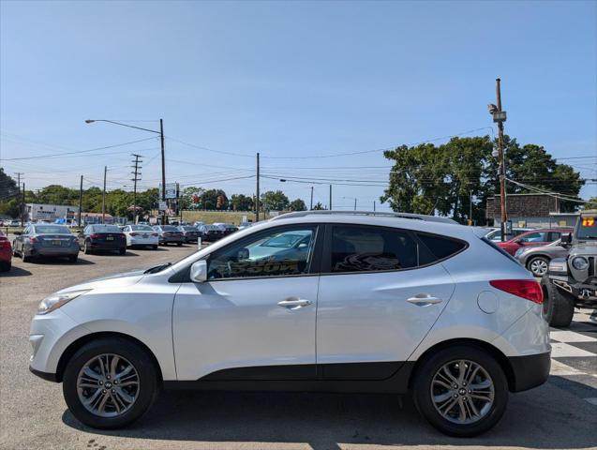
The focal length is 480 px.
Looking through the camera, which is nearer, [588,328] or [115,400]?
[115,400]

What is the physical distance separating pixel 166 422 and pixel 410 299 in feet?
7.68

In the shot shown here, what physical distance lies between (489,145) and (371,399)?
62680 millimetres

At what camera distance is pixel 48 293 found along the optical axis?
11.1 m

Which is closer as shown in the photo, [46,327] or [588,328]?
[46,327]

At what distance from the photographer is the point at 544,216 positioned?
52.3 metres

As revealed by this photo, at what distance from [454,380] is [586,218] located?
6.76m

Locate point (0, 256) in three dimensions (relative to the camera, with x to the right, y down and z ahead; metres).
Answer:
(-8.98, 0.95, 14.48)

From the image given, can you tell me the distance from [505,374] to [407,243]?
1365 mm

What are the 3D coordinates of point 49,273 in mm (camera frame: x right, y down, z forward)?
(-7780, 1506, 15000)

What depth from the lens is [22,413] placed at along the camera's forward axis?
432 cm

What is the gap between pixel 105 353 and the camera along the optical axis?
12.9ft

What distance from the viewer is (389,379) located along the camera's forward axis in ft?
12.8

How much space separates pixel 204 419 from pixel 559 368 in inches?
173

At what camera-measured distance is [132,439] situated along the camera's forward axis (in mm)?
3838

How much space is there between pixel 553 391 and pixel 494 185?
6430 cm

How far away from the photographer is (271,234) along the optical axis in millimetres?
4203

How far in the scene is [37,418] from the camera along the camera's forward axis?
422 centimetres

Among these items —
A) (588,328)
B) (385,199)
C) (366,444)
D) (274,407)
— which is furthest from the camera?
(385,199)

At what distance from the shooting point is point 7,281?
42.5 ft

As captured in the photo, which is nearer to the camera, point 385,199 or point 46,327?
point 46,327

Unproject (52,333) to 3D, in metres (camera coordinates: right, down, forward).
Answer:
(-2.06, 0.90, 4.01)

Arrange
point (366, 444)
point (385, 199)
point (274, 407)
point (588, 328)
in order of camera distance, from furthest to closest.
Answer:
point (385, 199), point (588, 328), point (274, 407), point (366, 444)
